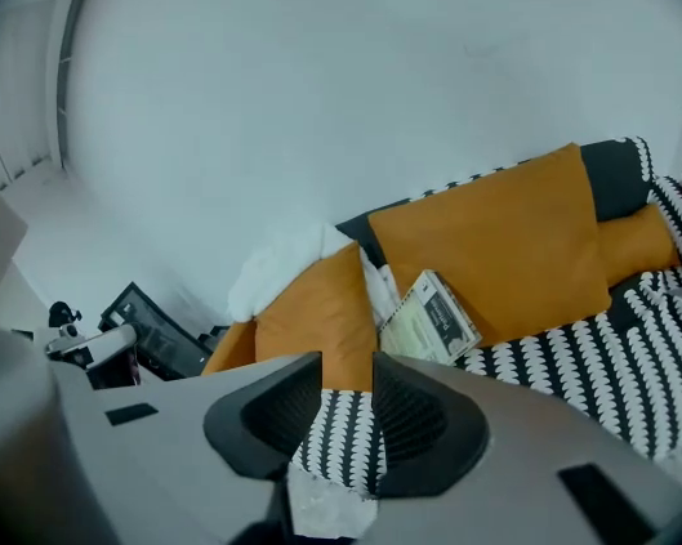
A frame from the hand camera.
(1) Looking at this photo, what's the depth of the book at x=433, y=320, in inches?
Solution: around 13.5 in
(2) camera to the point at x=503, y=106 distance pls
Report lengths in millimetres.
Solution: around 273 mm
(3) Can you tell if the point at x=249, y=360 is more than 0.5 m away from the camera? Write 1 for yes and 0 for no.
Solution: 1
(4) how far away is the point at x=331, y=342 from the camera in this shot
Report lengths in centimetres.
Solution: around 49.1 cm
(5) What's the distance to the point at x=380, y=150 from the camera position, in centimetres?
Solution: around 44.0 cm
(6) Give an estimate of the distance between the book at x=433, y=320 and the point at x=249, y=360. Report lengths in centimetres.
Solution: around 72.4 cm
